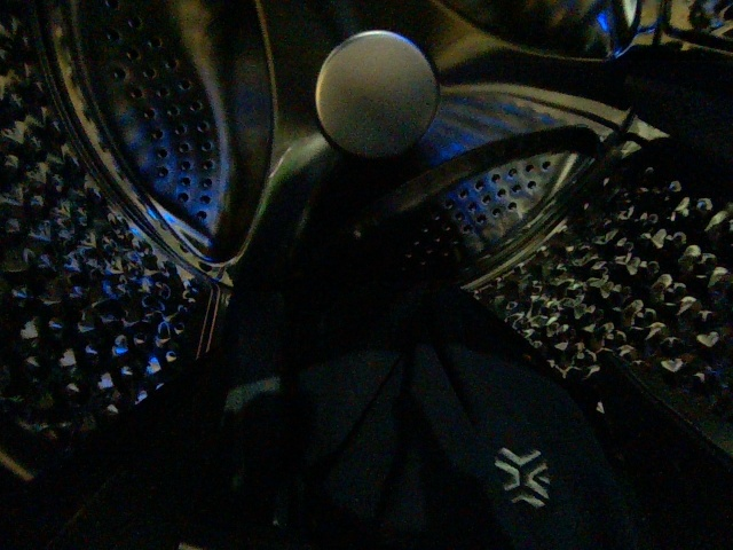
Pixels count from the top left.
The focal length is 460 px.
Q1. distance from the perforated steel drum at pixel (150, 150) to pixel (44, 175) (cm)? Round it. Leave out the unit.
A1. 9

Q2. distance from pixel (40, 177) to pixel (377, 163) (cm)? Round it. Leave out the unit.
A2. 26

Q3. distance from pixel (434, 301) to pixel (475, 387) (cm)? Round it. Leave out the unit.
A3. 7

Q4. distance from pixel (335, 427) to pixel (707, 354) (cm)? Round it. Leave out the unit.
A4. 26

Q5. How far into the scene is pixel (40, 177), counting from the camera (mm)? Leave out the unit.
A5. 305

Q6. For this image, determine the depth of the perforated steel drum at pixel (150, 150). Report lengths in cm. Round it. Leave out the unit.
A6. 38

